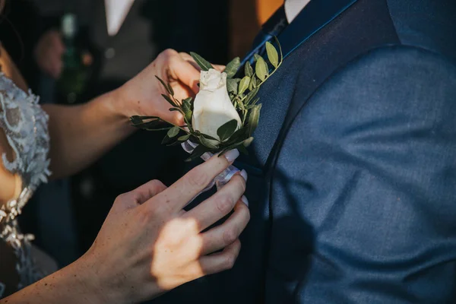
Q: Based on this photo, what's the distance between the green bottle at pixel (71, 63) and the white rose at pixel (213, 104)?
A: about 0.912 meters
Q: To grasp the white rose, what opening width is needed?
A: about 0.035 meters
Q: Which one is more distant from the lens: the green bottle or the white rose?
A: the green bottle
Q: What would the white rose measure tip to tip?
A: about 0.065 meters
